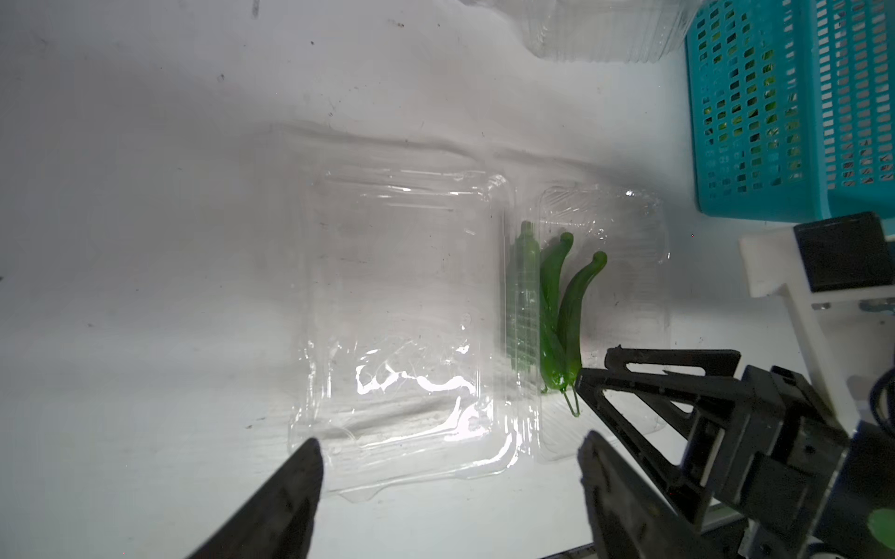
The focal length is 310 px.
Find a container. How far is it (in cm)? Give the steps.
Pixel: (411, 392)
Opposite edges: (302, 317), (503, 311)
Apparent span = √((503 − 302)² + (317 − 311)²) = 201 px
Physical span ≈ 14.4 cm
Depth = focal length × physical span / apparent span = 310 × 14.4 / 201 = 22.2 cm
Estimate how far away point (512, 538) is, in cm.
25.1
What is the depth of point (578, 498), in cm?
28.0
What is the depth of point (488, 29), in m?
0.245
